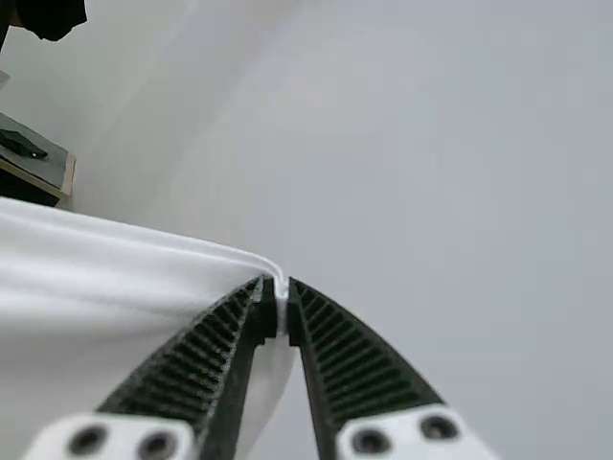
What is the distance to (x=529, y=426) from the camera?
0.34 meters

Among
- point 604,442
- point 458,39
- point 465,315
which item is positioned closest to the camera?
point 604,442

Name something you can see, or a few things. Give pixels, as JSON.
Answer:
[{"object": "white shirt", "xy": [105, 287]}]

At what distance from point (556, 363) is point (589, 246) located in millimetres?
98

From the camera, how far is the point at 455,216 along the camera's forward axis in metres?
0.42

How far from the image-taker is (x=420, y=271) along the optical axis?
423 millimetres

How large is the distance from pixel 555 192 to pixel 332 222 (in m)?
0.22

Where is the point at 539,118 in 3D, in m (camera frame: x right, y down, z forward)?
(0.222, -0.098, 0.406)

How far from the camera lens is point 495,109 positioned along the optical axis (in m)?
0.43

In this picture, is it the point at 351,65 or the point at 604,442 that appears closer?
the point at 604,442

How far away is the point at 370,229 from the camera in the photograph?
0.47 metres

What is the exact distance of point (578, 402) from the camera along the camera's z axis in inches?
12.94

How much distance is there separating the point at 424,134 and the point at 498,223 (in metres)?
0.13

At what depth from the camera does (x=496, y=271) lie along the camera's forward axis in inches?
15.21

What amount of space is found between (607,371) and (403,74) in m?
0.35

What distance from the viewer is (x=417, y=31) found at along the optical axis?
19.98 inches

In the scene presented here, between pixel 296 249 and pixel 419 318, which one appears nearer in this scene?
pixel 419 318

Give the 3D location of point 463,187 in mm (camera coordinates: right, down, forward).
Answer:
(158, -36, 425)
